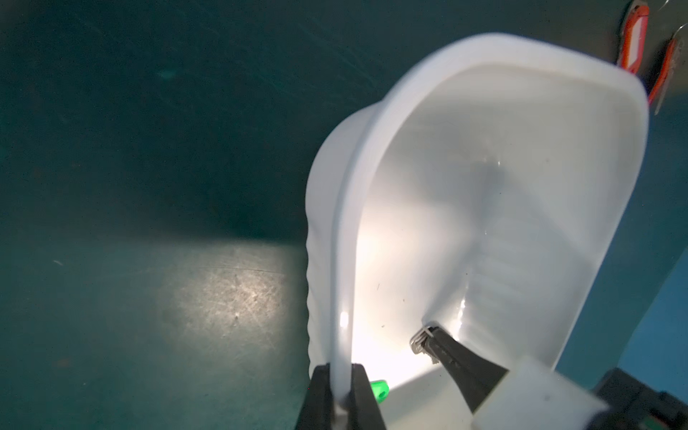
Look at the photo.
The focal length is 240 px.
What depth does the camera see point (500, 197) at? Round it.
around 6 inches
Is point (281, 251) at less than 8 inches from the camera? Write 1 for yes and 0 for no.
1
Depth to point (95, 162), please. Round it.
around 4 inches
